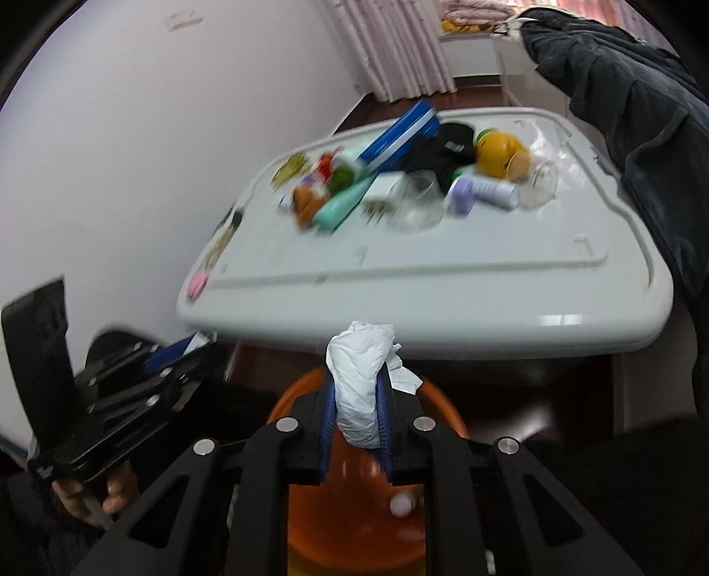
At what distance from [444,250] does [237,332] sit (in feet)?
0.800

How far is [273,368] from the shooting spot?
2.432 feet

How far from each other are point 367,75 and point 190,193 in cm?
166.3

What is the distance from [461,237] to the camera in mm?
241

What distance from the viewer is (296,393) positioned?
12.30 inches

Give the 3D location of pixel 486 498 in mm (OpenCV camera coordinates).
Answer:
(37, 54, 57)

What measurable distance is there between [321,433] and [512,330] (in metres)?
0.161

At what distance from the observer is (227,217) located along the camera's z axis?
475 millimetres

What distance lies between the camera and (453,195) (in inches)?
9.47

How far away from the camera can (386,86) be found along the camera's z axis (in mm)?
1459

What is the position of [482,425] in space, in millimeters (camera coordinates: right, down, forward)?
(234, 219, 437)

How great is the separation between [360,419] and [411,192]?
271mm

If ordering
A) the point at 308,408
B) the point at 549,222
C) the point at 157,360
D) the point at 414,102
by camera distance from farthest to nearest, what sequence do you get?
the point at 414,102, the point at 549,222, the point at 157,360, the point at 308,408

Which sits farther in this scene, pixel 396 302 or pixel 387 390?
pixel 396 302

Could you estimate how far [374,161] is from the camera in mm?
304

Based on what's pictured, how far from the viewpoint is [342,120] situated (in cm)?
136.7

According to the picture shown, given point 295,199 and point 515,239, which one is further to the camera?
point 295,199

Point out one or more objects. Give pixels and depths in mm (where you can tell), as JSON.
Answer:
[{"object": "small white ball", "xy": [401, 504], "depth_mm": 354}, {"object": "orange bin", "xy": [354, 522], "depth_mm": 333}, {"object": "clear glass", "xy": [414, 202]}, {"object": "blue box", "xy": [399, 134], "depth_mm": 287}, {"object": "crumpled white tissue", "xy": [361, 380], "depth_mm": 111}, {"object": "yellow toy", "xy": [498, 153], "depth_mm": 224}]
